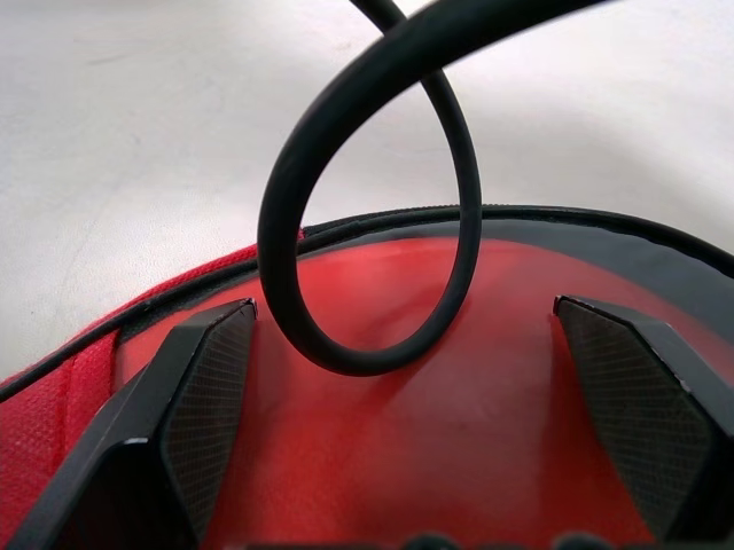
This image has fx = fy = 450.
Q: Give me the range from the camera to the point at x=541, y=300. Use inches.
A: 4.2 in.
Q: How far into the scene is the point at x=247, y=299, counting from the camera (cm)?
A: 9.8 cm.
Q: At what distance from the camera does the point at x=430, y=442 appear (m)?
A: 0.087 m.
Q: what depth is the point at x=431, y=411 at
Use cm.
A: 9.1 cm.
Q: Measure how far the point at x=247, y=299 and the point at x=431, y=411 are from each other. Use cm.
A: 4.5 cm.
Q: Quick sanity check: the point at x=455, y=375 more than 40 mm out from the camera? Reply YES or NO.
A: YES.
